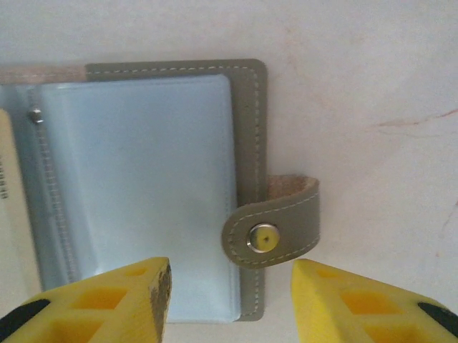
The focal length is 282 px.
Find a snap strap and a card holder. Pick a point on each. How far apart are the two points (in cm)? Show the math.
Snap strap: pixel (275, 227), depth ≈ 9.0 cm
Card holder: pixel (136, 179), depth ≈ 10.5 cm
Difference across the image ≈ 5.2 cm
Depth difference = 10.5 - 9.0 = 1.5 cm
Total distance = √(difference across the image² + depth difference²) = √(5.2² + 1.5²) = 5.4 cm
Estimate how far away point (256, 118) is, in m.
0.10
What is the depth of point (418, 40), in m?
0.09
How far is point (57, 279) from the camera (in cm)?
11.9
